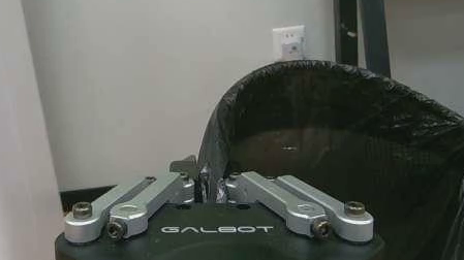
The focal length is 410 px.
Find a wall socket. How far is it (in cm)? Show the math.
Pixel: (290, 37)
Opposite edges: (272, 44), (303, 42)
Size in pixels = √((303 - 272)² + (44 - 42)²) = 31 px
Real size ≈ 7.8 cm
Depth = focal length · real size / size in pixels = 410 · 7.8 / 31 = 103.2 cm
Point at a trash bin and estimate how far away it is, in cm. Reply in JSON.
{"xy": [354, 133], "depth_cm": 29.6}
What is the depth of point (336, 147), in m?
0.299
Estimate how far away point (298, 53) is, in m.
1.004
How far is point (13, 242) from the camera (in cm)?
58.5
